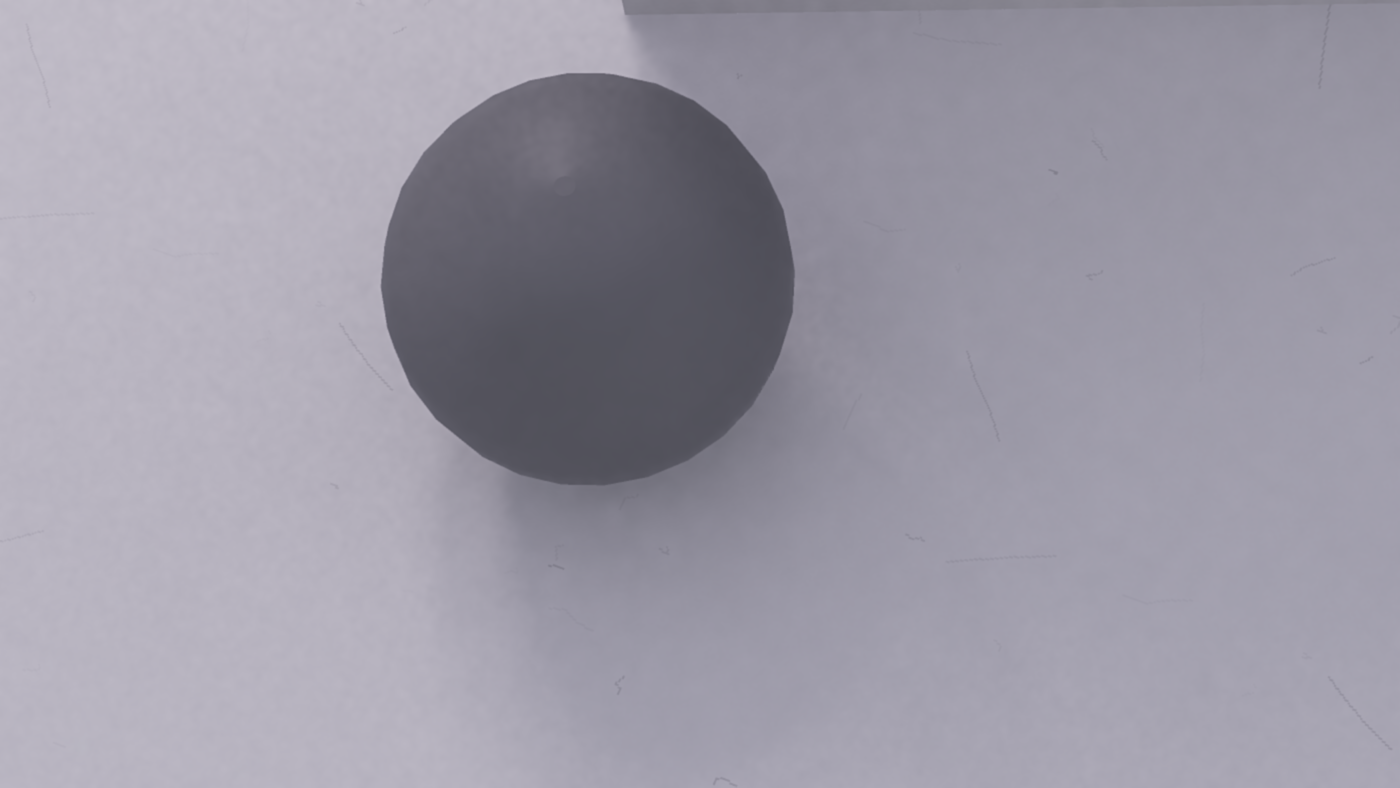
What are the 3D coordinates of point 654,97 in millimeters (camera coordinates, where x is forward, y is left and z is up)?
(707, 6, 40)

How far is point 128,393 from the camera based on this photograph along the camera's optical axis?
29.51 inches

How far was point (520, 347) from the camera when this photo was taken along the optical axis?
0.693 metres

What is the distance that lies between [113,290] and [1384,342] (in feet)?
0.599

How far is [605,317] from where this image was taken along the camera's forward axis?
2.267 feet

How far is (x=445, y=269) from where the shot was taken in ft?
2.287

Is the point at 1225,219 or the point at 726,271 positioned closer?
the point at 726,271

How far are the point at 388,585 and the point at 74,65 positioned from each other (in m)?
0.098

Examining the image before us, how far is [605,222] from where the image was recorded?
27.21 inches

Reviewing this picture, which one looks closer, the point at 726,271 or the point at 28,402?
the point at 726,271

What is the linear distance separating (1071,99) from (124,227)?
0.139 metres

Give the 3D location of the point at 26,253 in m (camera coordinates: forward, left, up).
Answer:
(0.760, 0.098, 0.020)

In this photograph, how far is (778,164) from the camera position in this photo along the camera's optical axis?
0.755 m

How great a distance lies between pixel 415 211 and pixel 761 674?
8.1 centimetres

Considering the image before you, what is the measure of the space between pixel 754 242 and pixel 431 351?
46 mm

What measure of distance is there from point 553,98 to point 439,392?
0.139ft

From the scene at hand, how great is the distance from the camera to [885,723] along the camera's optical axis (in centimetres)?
71.8

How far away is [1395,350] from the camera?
2.409 ft

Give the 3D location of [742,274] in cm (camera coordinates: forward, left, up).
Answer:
(69.9, -0.6, 1.6)

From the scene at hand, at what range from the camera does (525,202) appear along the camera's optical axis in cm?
69.3
